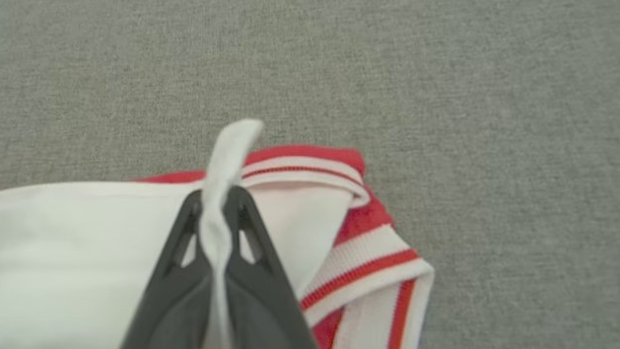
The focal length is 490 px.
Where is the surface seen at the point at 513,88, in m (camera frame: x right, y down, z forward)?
(0.076, -0.033, 0.205)

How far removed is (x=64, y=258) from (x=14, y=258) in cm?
1.6

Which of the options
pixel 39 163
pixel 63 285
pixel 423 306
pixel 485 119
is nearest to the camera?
pixel 63 285

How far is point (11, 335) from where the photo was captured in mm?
122

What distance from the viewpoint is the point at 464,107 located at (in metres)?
0.198

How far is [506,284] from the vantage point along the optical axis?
0.533ft

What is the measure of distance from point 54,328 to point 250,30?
152 millimetres

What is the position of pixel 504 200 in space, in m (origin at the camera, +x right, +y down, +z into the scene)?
(0.062, 0.009, 0.178)

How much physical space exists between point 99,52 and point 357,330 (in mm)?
163

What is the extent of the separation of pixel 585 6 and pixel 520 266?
0.132m

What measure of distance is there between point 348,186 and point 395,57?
0.081 meters

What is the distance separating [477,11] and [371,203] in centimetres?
11.4

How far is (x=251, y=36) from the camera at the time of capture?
0.712ft

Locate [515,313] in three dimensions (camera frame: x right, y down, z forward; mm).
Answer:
(58, 40, 158)

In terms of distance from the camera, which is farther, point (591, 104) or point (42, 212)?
point (591, 104)

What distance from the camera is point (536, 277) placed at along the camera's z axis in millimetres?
164

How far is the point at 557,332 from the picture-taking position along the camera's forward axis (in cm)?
15.6

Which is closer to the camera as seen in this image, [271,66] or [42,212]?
[42,212]

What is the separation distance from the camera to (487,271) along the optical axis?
16.4 cm

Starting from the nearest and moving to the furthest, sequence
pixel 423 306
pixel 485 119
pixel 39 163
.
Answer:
1. pixel 423 306
2. pixel 39 163
3. pixel 485 119

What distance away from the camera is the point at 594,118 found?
7.82 inches

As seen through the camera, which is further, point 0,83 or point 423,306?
point 0,83

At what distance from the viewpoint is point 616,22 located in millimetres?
229
